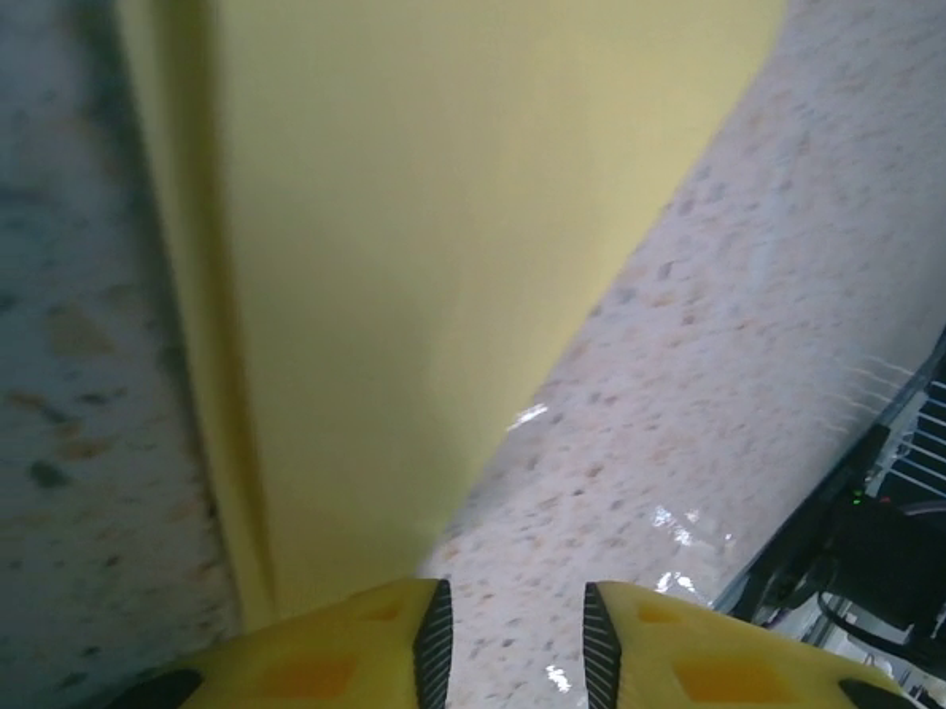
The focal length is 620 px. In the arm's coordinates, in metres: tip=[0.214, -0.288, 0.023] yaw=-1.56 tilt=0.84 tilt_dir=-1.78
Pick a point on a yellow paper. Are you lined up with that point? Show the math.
Yellow paper: pixel (439, 174)
Where the gripper would land if lowered straight down: (460, 561)
Offset right in the image ≈ 0.001 m
Offset up in the image ≈ 0.063 m
Image right, in the arm's axes = (cos(yaw), sin(yaw)) = (cos(-1.56), sin(-1.56)) = (0.011, -1.000)
Image up, in the arm's axes = (-sin(yaw), cos(yaw)) = (1.000, 0.011)
Move = offset right × image right + offset up × image up = 0.001 × (0.011, -1.000) + 0.063 × (1.000, 0.011) = (0.063, 0.000) m
New position = tip + move = (0.214, -0.288) + (0.063, 0.000) = (0.277, -0.288) m
Distance to move = √(0.063² + 0.000²) = 0.063 m
Lined up (within 0.02 m)? 0.063 ≥ 0.02, so no
